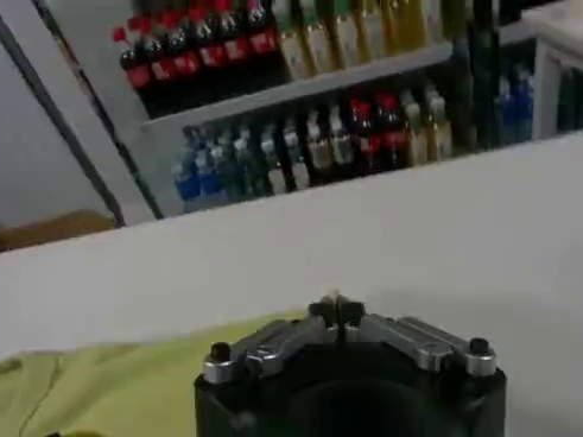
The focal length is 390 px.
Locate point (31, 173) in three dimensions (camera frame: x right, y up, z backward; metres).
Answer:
(-1.244, 0.213, -2.001)

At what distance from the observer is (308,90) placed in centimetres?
106.0

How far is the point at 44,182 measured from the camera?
2.020 meters

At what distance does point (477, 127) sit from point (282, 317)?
3.045 feet

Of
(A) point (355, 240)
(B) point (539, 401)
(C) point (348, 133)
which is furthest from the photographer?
(C) point (348, 133)

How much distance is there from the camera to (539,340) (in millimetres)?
207

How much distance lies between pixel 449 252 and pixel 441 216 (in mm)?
45

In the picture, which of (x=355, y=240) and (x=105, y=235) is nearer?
(x=355, y=240)

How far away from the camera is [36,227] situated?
2.170 m

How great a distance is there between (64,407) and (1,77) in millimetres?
1941

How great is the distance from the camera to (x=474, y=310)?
0.776ft

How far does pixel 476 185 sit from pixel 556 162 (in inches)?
3.01

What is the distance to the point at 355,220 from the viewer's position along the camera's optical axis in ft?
1.162

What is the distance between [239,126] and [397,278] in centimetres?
111.4

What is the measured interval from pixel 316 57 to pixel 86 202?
1.531m

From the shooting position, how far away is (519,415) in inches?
7.07

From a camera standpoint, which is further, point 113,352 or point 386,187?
point 386,187

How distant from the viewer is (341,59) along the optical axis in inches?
40.86

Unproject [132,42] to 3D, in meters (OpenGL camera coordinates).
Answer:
(-0.420, 0.468, -1.090)

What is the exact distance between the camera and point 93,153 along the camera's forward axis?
1904 mm

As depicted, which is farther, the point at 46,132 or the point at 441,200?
the point at 46,132

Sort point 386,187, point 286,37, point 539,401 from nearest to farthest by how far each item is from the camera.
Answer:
point 539,401 → point 386,187 → point 286,37

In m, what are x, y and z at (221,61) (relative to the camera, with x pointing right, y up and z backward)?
(-0.182, 0.415, -1.064)
